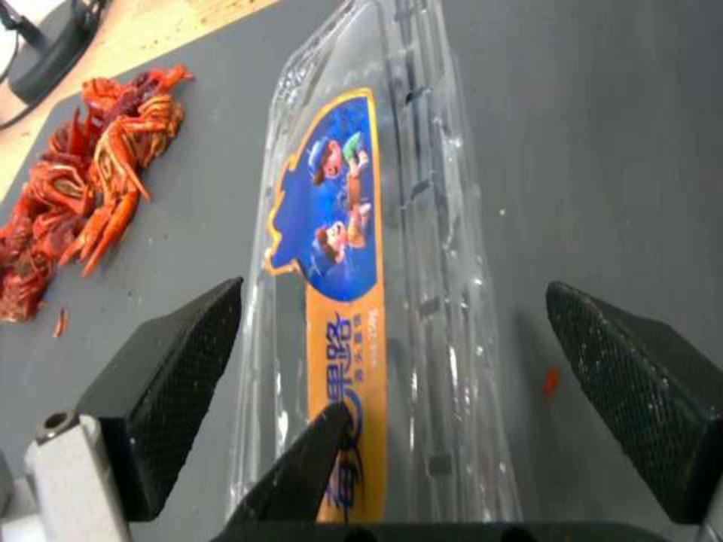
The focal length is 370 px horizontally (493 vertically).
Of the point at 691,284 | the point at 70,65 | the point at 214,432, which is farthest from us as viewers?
the point at 70,65

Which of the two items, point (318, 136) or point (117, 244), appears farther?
point (117, 244)

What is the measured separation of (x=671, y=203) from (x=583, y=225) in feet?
0.100

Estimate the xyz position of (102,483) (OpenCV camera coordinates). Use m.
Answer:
(-0.043, 0.025, 0.060)

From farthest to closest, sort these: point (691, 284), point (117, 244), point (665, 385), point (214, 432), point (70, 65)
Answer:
point (70, 65), point (117, 244), point (214, 432), point (691, 284), point (665, 385)

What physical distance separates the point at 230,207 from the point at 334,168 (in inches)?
5.22

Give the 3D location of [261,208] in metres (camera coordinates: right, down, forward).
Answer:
(-0.066, -0.034, 0.234)

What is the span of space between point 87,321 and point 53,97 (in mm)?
387

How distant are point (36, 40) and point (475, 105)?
0.683 m

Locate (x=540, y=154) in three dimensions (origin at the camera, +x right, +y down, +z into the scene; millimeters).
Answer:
(83, -44, 171)

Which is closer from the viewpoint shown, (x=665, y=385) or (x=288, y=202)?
(x=665, y=385)

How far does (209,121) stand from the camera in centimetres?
30.5

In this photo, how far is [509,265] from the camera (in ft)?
0.521

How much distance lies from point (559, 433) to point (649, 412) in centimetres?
5.7

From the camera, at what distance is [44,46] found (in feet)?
1.724

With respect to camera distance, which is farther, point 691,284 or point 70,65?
point 70,65

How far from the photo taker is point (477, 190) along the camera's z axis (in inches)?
7.01

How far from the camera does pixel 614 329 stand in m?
0.088

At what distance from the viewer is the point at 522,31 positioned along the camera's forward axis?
20.3cm

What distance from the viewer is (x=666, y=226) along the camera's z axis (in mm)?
140

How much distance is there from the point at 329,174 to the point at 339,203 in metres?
0.012

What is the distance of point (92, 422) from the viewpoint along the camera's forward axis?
0.064 m

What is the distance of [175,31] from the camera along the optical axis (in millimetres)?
410
